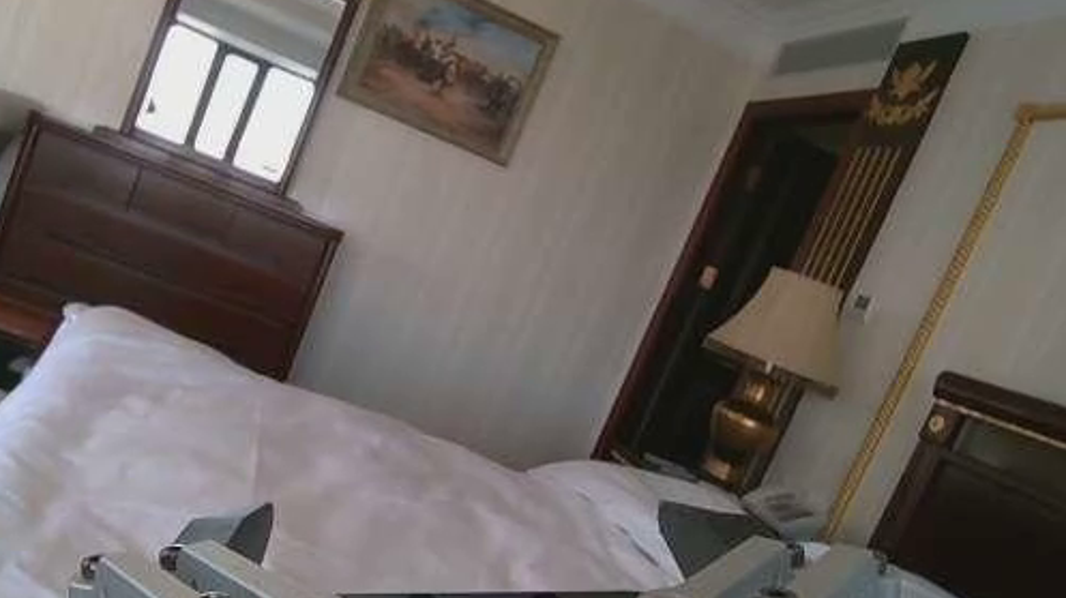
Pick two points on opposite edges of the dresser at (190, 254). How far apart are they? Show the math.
Real span ≈ 111.2 cm
Edges: (5, 197), (317, 294)
Span in the image = √((317 − 5)² + (294 − 197)²) = 327 px
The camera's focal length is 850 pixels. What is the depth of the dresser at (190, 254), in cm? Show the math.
Depth = focal length × real span ÷ span in the image = 850 × 111.2 ÷ 327 = 289.1 cm
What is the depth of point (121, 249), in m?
2.971
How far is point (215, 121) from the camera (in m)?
3.371
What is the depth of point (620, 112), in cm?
371.8
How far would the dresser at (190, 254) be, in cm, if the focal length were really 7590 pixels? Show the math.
Depth = focal length × real span ÷ span in the image = 7590 × 111.2 ÷ 327 = 2581.1 cm
